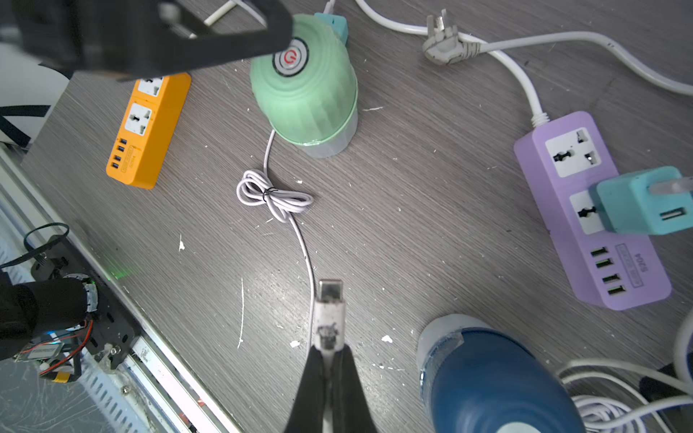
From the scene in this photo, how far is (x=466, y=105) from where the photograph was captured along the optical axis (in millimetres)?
260

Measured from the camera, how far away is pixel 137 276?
0.333 m

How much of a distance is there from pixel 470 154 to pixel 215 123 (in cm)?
31.4

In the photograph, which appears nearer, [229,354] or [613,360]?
[613,360]

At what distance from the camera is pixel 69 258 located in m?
0.345

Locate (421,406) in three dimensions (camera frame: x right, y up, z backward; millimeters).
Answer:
(90, -180, -249)

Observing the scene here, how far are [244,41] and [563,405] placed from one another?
0.248 m

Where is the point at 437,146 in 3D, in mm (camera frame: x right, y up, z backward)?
(113, 73, -263)

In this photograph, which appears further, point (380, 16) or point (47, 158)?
point (47, 158)

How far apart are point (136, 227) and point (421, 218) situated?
37.8 centimetres

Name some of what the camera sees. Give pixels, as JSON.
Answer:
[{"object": "cable plug", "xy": [330, 299]}]

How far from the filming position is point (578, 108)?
0.779ft

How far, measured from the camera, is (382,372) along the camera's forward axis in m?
0.259

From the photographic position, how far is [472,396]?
0.478 feet

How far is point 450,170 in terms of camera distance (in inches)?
10.19

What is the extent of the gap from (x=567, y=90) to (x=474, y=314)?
229 millimetres

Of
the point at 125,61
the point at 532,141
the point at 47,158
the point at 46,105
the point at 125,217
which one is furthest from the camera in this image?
the point at 46,105

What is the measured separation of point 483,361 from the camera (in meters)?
0.157
